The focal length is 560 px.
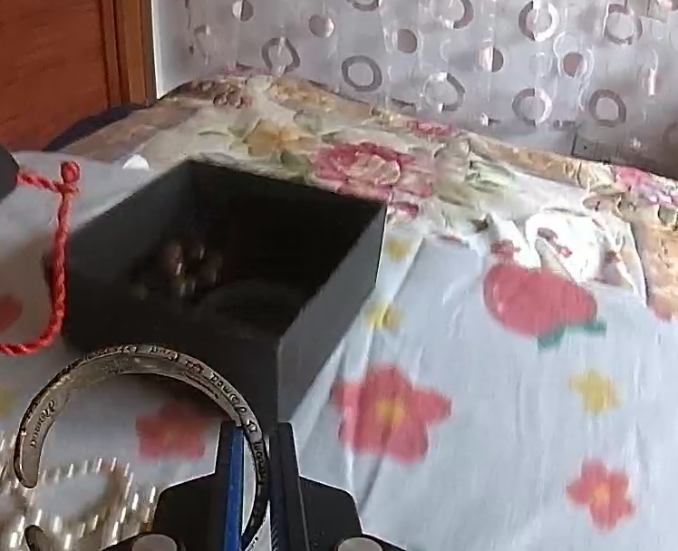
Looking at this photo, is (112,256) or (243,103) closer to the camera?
(112,256)

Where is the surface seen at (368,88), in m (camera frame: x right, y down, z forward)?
(0.127, -0.720, 2.076)

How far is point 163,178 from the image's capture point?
306mm

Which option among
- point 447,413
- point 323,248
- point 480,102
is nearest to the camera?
point 447,413

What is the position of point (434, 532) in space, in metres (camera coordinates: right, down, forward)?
(0.040, 0.099, 0.201)

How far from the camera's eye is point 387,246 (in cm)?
36.6

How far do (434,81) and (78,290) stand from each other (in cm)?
196.2

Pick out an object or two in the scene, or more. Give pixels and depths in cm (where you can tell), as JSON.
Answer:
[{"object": "black box", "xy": [305, 325], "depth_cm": 22.0}, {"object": "silver bangle", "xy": [130, 367]}, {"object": "bedsheet", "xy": [530, 416], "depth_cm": 25.5}, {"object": "red cord", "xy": [5, 271]}]

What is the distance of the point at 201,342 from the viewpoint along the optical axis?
21.4 centimetres

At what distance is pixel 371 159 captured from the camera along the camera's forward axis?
1.161 m

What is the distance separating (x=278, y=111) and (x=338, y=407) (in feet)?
3.706

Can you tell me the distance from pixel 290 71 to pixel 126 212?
2.002 m

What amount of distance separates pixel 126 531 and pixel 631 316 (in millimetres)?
313

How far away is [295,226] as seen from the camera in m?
0.313

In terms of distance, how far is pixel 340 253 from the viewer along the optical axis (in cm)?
30.7

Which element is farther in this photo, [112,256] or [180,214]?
[180,214]

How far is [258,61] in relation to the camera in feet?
7.004

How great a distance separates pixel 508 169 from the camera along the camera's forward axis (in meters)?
1.196
